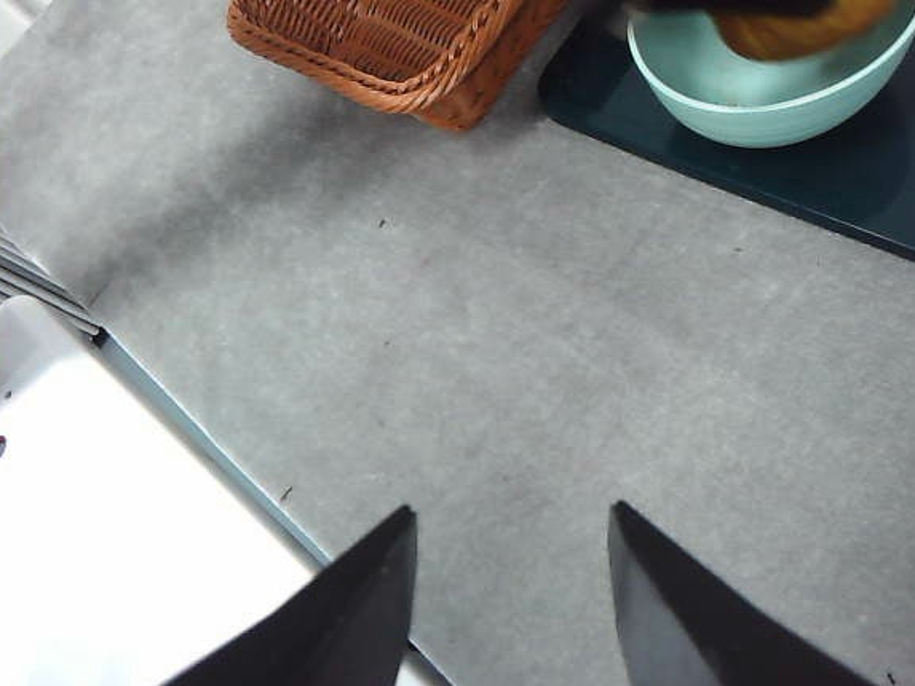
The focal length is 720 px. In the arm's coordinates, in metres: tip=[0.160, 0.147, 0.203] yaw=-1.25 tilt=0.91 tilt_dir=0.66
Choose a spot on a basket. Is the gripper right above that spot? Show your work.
Basket: pixel (393, 29)
Spot straight below the gripper: (696, 637)
Offset right in the picture ~ -0.144 m
Offset up in the picture ~ 0.359 m
Picture right, in the arm's axes = (cos(yaw), sin(yaw)) = (cos(-1.25), sin(-1.25)) = (0.315, -0.949)
Picture up, in the arm's axes = (-sin(yaw), cos(yaw)) = (0.949, 0.315)
Move = offset right * picture right + offset up * picture up = -0.144 * (0.315, -0.949) + 0.359 * (0.949, 0.315) = (0.295, 0.250) m
New position = tip + move = (0.160, 0.147) + (0.295, 0.250) = (0.455, 0.397) m
Length of the move = sqrt(0.295**2 + 0.250**2) = 0.387 m
Lined up (within 0.02 m)? 0.387 >= 0.02, so no
